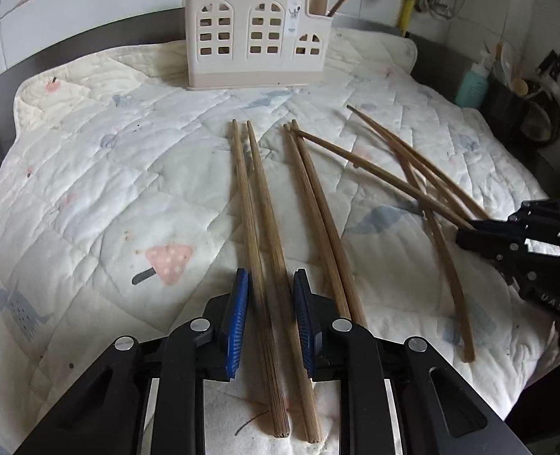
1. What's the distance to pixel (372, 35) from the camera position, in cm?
35.5 cm.
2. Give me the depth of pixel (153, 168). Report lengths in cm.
17.3 cm.
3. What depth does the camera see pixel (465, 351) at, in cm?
10.4 cm.
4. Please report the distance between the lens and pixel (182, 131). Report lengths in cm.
20.8 cm.
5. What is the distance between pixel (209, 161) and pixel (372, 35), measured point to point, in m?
0.430 m.
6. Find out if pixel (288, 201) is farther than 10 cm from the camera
Yes.
